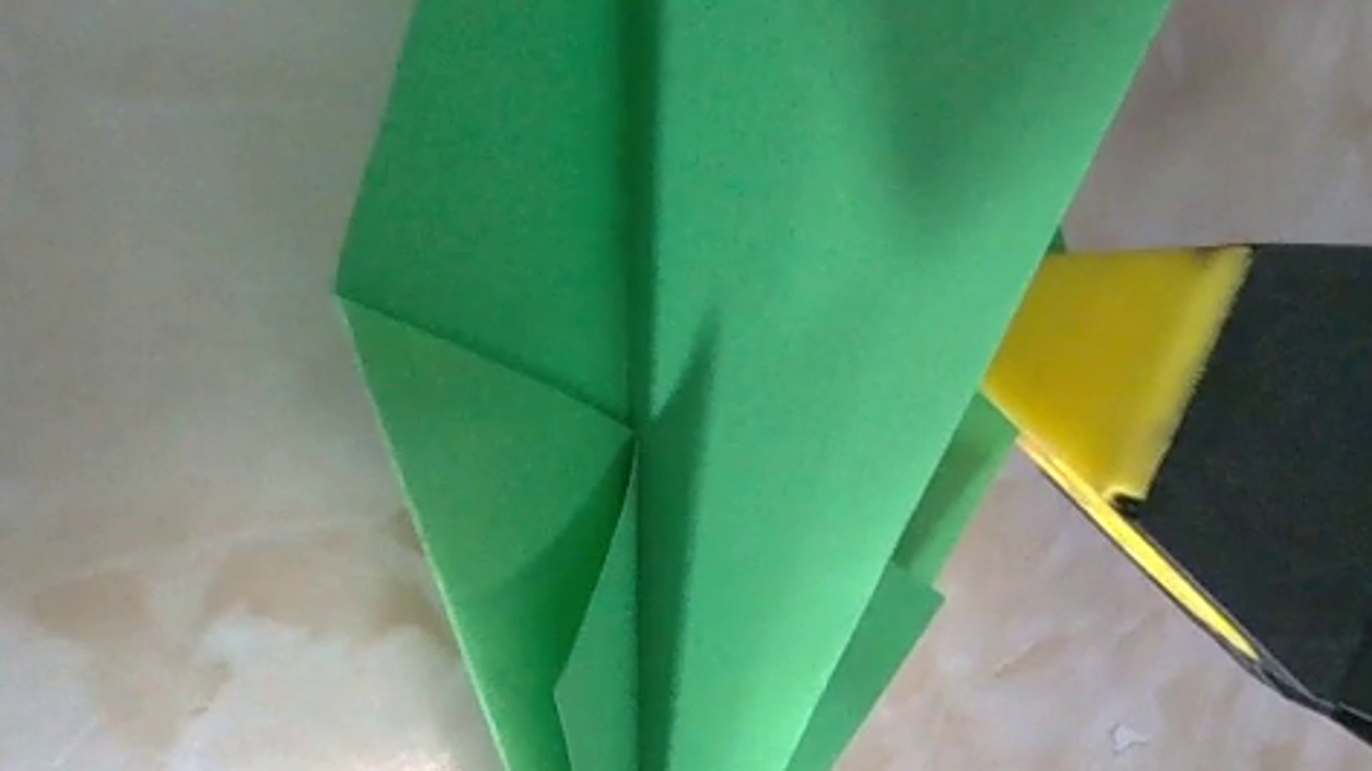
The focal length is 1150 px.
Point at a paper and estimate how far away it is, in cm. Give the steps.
Pixel: (572, 305)
Opposite edges: (374, 157), (968, 405)
Span in the image = √((968 − 374)² + (405 − 157)²) = 644 px
Real span ≈ 6.6 cm
Depth = focal length × real span ÷ span in the image = 1150 × 6.6 ÷ 644 = 11.8 cm
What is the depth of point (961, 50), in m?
0.11
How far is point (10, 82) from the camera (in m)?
0.10
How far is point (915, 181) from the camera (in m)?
0.11
